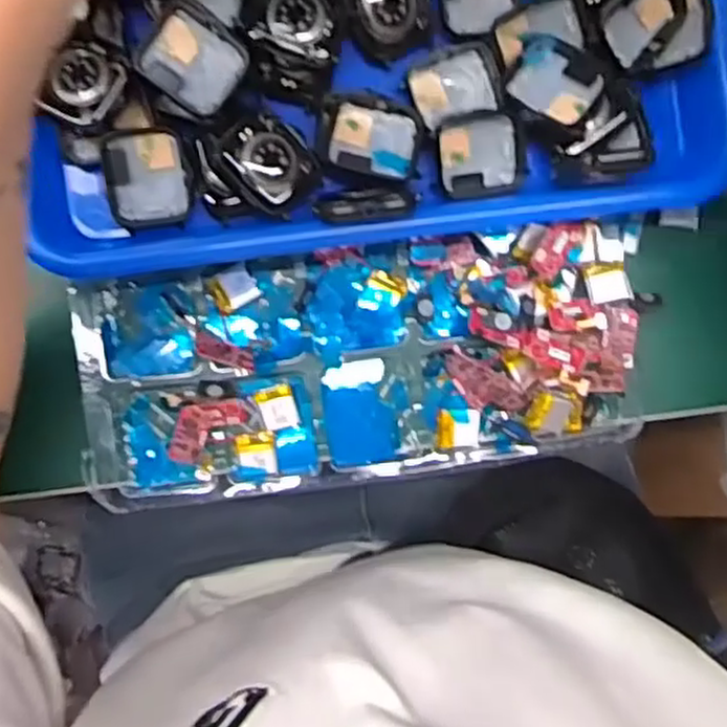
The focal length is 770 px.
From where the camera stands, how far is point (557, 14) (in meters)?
0.350

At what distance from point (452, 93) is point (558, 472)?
0.244 m

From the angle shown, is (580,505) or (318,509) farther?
(318,509)

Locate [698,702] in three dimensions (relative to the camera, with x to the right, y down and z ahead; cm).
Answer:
(12.3, 12.5, 28.5)

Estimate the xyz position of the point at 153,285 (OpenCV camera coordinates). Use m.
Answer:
(-0.100, -0.037, 0.370)

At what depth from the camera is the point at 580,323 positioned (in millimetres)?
365

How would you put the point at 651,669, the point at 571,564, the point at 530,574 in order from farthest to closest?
the point at 571,564 > the point at 530,574 > the point at 651,669

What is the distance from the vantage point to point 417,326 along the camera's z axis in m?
0.369

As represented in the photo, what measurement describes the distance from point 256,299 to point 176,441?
0.254ft

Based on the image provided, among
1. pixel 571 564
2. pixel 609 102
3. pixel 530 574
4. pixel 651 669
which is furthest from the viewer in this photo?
pixel 571 564

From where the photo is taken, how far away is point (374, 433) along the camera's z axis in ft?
1.236

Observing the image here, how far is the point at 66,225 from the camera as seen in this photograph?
0.348m

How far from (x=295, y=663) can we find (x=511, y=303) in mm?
185

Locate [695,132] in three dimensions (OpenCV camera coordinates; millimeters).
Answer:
(156, -109, 365)

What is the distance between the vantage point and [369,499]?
577 millimetres

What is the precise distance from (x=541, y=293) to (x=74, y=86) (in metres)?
0.227

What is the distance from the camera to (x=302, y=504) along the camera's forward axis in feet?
1.850

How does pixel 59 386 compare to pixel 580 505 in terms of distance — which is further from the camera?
pixel 580 505

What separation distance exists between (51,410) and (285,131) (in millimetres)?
168

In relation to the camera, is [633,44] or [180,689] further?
[633,44]

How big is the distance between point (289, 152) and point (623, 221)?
0.166 metres

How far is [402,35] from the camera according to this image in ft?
1.152

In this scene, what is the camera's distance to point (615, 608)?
351 millimetres
